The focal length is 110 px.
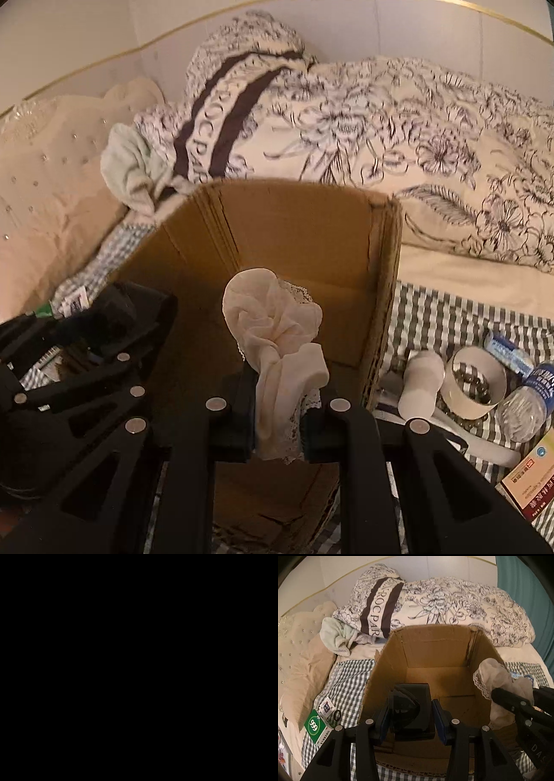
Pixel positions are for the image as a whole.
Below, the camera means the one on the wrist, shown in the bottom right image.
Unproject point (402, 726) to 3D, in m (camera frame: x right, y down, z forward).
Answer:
(-0.009, 0.049, 0.092)

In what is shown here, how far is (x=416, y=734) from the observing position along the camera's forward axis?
0.092 metres

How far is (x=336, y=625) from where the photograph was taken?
16.51 inches

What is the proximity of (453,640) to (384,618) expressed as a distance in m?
0.248

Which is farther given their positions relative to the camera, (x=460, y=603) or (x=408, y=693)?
(x=460, y=603)

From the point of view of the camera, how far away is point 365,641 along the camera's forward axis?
488mm

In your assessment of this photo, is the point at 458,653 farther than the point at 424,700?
Yes

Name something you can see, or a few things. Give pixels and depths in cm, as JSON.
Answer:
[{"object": "open cardboard box", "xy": [433, 653], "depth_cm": 29.1}, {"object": "glossy black case", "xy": [412, 712], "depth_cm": 10.2}]

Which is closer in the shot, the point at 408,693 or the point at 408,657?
the point at 408,693

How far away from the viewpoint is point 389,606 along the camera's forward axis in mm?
319

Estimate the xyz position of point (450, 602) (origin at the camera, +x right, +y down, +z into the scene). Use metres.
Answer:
(0.147, -0.274, 0.319)

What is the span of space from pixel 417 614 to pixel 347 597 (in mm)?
1263

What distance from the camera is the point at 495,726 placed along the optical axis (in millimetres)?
83

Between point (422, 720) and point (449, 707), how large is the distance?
17.9cm

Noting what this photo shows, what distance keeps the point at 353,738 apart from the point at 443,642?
26.8 centimetres

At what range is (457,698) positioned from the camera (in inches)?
10.27

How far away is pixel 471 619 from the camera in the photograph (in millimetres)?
311

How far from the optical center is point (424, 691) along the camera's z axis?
12.0 cm
